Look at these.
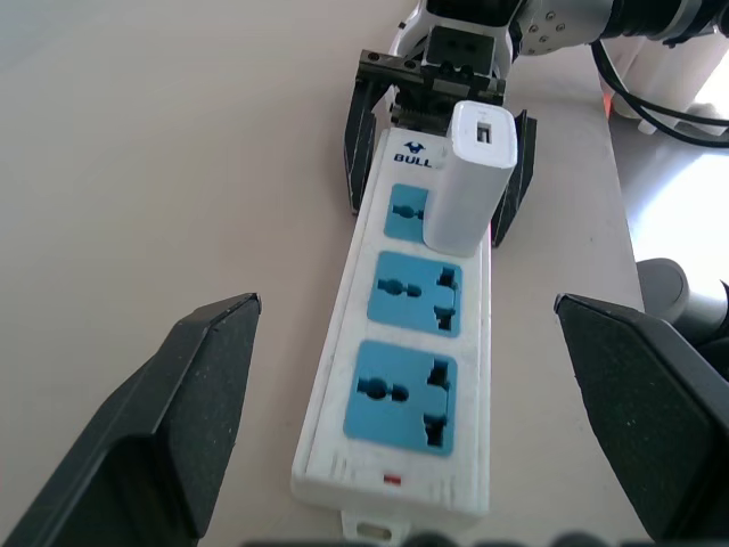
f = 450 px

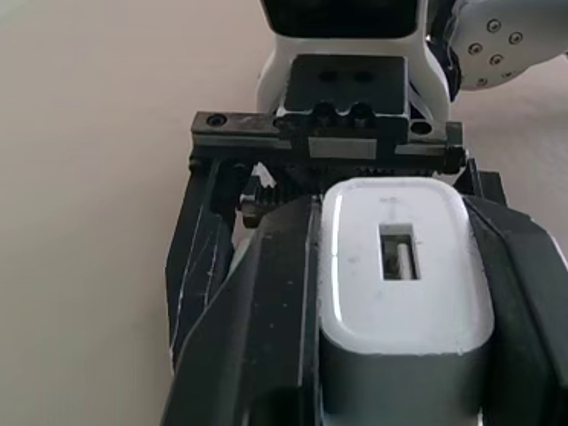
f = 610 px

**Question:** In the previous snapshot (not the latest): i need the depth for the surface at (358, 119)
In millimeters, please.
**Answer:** about 224 millimeters

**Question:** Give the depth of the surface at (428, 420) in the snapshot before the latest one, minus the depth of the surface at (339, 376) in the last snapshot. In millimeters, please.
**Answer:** 66 millimeters

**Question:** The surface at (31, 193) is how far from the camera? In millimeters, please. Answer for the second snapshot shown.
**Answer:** about 246 millimeters

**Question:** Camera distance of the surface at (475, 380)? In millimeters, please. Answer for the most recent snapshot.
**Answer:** about 71 millimeters

